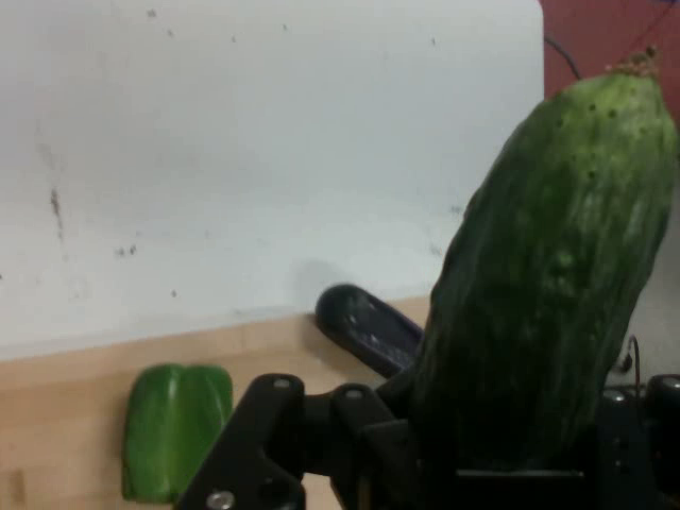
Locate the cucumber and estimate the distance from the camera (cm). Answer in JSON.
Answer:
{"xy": [542, 288], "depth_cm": 10.3}

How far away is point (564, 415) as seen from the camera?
0.361ft

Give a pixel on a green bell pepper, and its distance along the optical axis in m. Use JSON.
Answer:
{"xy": [172, 428], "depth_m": 0.362}

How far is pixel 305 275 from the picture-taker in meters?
0.48

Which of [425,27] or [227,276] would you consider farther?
[425,27]

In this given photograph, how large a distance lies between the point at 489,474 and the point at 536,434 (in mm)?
11

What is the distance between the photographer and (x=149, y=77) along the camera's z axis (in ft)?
1.66

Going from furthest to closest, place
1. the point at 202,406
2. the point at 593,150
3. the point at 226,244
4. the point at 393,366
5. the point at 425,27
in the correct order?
1. the point at 425,27
2. the point at 226,244
3. the point at 393,366
4. the point at 202,406
5. the point at 593,150

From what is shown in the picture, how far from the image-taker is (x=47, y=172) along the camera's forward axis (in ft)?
1.55

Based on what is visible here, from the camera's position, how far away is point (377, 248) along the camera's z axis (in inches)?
19.39

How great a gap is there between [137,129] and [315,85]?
0.472 feet

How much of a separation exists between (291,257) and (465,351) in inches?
14.74

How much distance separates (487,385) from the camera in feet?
0.36

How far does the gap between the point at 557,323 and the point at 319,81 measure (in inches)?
17.81

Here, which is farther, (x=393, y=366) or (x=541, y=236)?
(x=393, y=366)

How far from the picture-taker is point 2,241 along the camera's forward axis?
454 mm

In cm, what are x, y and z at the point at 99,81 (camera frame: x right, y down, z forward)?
(-18.6, -13.3, 50.0)

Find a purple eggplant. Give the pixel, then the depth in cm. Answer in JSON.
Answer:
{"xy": [367, 328], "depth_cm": 41.8}

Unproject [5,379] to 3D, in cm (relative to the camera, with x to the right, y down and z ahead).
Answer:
(-21.6, 8.1, 41.9)

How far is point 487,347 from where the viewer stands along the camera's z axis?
109 mm
